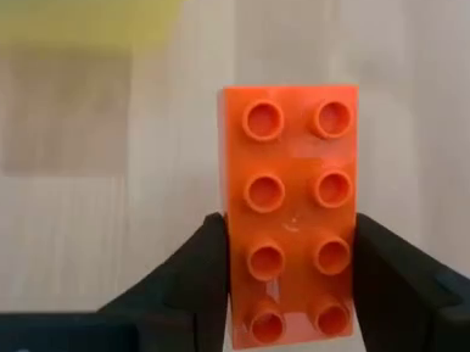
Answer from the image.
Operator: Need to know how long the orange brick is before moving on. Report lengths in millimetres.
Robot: 60mm.
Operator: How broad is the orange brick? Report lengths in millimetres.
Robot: 30mm.
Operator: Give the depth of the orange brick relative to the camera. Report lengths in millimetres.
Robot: 88mm.
